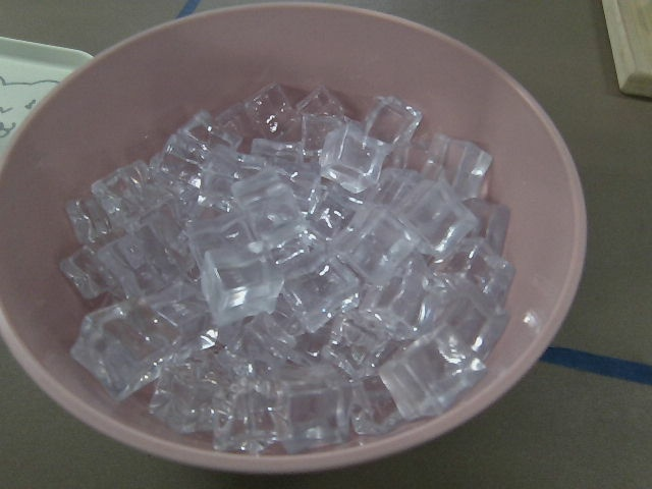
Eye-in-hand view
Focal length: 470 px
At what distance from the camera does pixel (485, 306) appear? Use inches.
around 6.8 inches

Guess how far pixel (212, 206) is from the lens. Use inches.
around 7.7 inches

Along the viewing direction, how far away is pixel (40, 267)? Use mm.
around 165 millimeters

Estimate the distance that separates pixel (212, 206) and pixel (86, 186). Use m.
around 0.054 meters

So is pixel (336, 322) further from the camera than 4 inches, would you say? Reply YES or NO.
YES

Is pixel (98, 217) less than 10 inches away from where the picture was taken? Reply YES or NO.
YES

